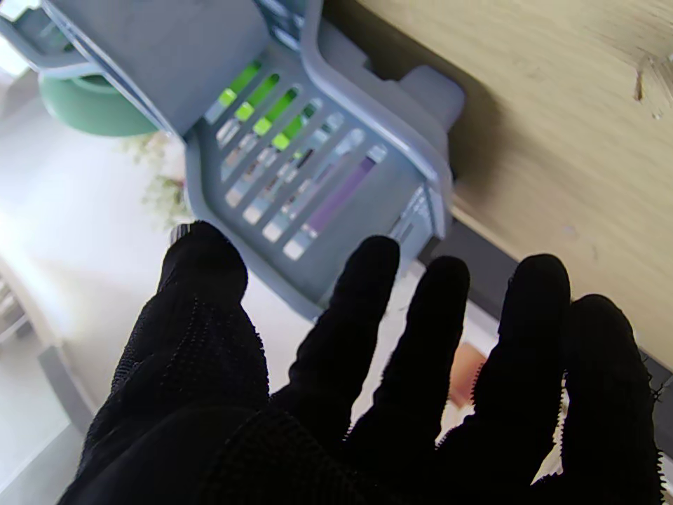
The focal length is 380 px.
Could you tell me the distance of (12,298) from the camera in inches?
36.56

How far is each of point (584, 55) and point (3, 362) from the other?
113.5 centimetres

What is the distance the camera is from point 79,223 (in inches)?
36.75

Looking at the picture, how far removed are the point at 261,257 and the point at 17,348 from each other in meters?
0.91

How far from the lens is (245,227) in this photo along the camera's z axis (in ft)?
0.89

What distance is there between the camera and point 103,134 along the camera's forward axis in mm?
350

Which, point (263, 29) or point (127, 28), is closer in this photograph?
point (127, 28)

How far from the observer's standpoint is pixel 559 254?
41.0 cm

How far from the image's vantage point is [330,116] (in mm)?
277

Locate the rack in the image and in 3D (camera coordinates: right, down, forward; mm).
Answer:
(323, 160), at (-8, -64, 272)

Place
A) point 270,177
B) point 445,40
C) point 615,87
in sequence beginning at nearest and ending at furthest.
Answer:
point 615,87
point 445,40
point 270,177

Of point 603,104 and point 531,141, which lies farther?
point 531,141

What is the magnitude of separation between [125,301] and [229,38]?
753 mm

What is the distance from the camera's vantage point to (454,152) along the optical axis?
384 mm

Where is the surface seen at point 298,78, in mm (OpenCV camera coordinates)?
(-27, -128, 289)

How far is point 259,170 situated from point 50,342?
84.5cm

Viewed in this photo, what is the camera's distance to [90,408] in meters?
0.79

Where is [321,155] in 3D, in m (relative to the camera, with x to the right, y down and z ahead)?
(-0.010, -0.068, 0.272)
